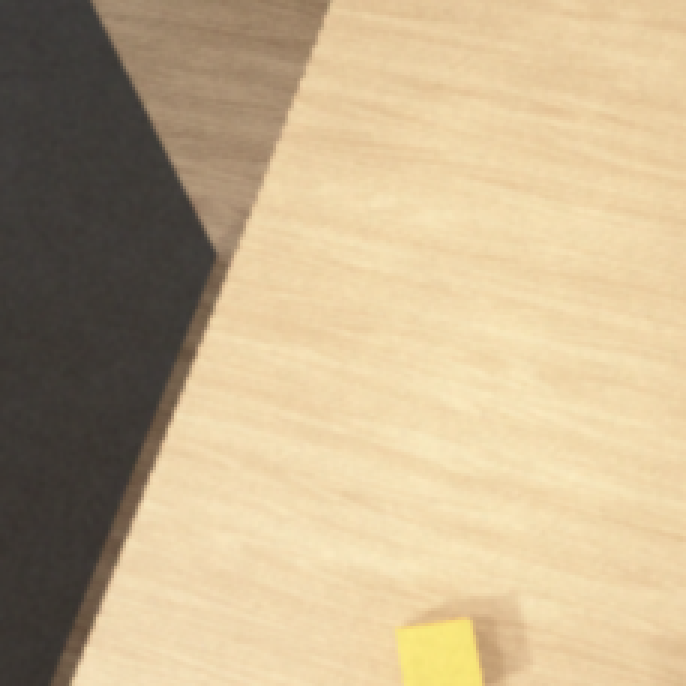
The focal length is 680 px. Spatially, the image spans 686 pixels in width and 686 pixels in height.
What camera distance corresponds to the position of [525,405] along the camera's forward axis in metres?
0.35

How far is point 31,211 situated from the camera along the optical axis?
754 mm

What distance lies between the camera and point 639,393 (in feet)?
1.15

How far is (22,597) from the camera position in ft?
2.96

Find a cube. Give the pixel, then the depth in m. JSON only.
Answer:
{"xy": [438, 666], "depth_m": 0.278}

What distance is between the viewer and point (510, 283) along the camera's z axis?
14.94 inches
